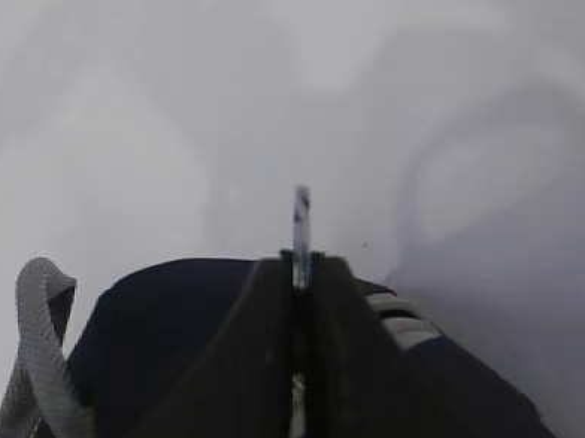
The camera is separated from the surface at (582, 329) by 0.325 meters.
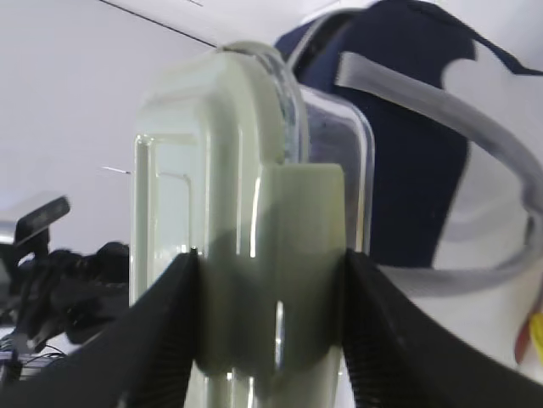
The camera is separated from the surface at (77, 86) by 1.101 meters.
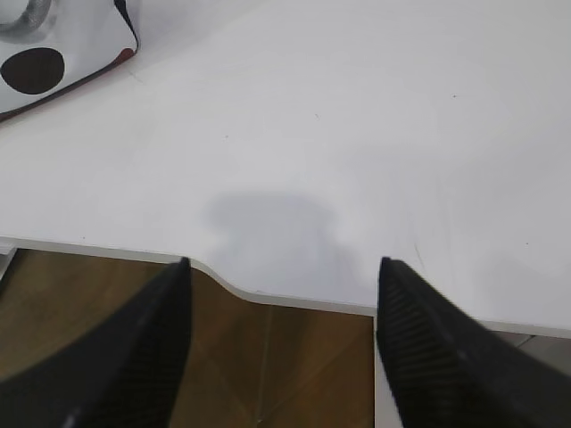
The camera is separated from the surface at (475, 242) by 0.366 meters.
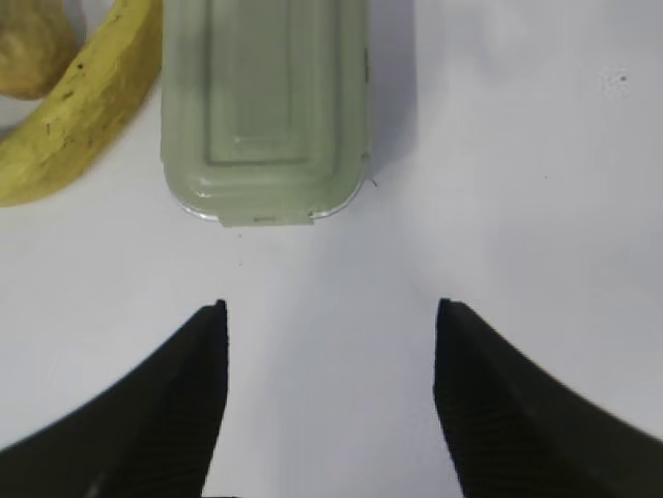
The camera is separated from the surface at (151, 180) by 0.316 meters.
